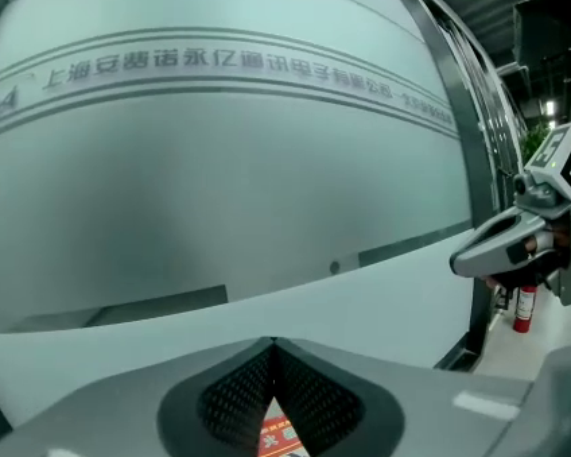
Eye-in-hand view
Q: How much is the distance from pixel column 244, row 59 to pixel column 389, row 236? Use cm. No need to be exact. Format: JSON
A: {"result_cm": 61}
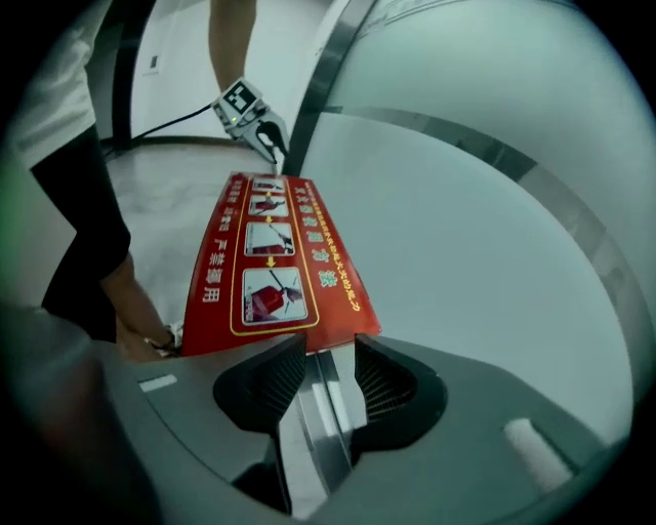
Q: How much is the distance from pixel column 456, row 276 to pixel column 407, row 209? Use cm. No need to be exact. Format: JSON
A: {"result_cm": 15}
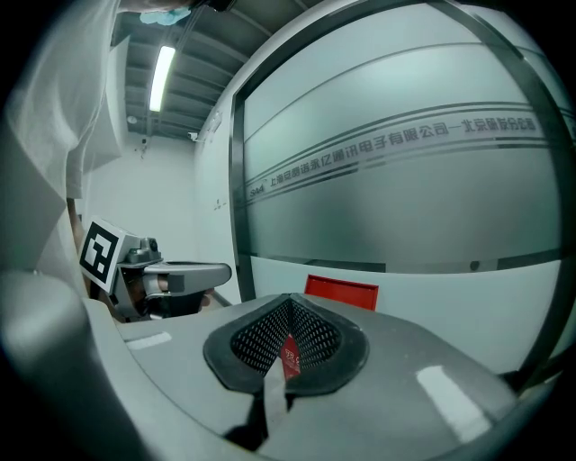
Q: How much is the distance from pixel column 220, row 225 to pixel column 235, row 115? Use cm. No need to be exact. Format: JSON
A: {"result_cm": 128}
